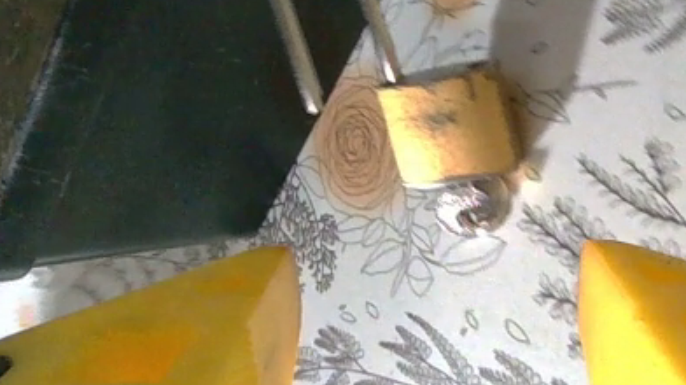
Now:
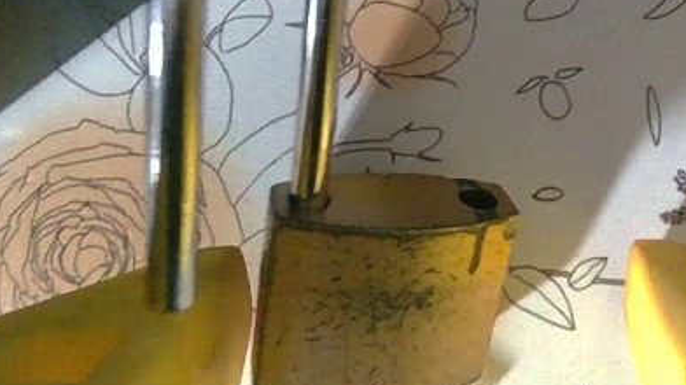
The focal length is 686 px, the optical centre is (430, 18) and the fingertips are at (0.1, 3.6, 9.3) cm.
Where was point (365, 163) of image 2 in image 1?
[450, 60]
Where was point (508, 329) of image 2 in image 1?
[540, 132]
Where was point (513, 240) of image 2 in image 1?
[494, 79]
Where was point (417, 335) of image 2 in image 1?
[457, 137]
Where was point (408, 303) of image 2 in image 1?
[444, 120]
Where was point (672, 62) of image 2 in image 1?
out of view
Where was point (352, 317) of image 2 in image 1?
[422, 131]
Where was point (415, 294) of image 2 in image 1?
[445, 114]
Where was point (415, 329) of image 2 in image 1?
[454, 134]
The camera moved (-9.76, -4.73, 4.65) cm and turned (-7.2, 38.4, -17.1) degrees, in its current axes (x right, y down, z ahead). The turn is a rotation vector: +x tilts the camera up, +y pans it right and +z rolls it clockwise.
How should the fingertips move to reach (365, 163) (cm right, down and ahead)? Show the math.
Same point in image 1: (450, 60)
Lens distortion: small
Corrected for the turn = (450, 60) rotated by (7.2, -38.4, 17.1) degrees = (-77, -107)
Parallax in x = -77 - 365 = -442 px
Pixels from centre = -77 - 430 = -507 px
Depth = (focal length × move right - pixels from centre × move ahead) / parallax = (686 × (-9.76) - (-507) × 4.65) / (-442) = (-6695.36 - (-2357.55)) / (-442) = -4337.81 / (-442) = 9.8 cm
Right of the camera = (x - centre x) × depth / focal length = (365 - 430) × 9.8 / 686 = -0.9 cm
Down from the camera = (y - centre y) × depth / focal length = (163 - 18) × 9.8 / 686 = 2.1 cm
Offset = (right, down, depth) - fingertips = (-0.9, 2.1, 9.8) - (0.1, 3.6, 9.3) = (-1.0, -1.5, 0.5) cm
Between the fingers? maybe
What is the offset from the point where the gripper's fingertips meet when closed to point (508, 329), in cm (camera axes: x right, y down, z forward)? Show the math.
Same point in image 1: (540, 132)
Lens distortion: small
Corrected for the turn = (540, 132) rotated by (7.2, -38.4, 17.1) degrees = (22, 6)
Parallax in x = 22 - 508 = -486 px
Pixels from centre = 22 - 430 = -408 px
Depth = (focal length × move right - pixels from centre × move ahead) / parallax = (686 × (-9.76) - (-408) × 4.65) / (-486) = (-6695.36 - (-1897.2)) / (-486) = -4798.16 / (-486) = 9.9 cm
Right of the camera = (x - centre x) × depth / focal length = (508 - 430) × 9.9 / 686 = 1.1 cm
Down from the camera = (y - centre y) × depth / focal length = (329 - 18) × 9.9 / 686 = 4.5 cm
Offset = (right, down, depth) - fingertips = (1.1, 4.5, 9.9) - (0.1, 3.6, 9.3) = (1.0, 0.9, 0.6) cm
Between the fingers? maybe
